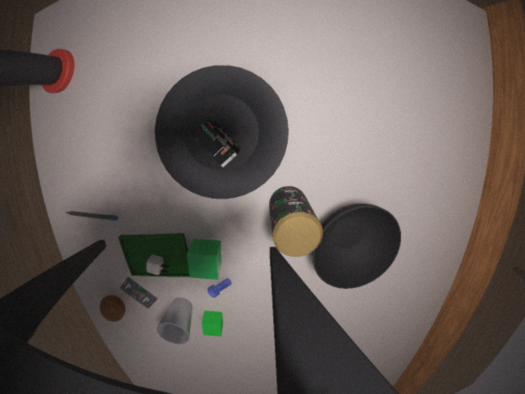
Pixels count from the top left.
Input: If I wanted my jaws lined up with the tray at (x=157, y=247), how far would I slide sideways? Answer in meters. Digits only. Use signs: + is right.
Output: -0.161
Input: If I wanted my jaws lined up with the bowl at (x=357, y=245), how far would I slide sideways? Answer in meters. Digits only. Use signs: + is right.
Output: 0.230
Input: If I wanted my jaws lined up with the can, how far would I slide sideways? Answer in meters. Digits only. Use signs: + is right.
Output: 0.083
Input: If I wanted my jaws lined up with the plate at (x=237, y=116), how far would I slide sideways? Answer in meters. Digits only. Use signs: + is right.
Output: 0.005
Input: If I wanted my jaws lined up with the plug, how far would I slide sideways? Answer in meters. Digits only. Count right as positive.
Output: -0.158
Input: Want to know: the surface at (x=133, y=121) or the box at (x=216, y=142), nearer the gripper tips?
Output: box at (x=216, y=142)
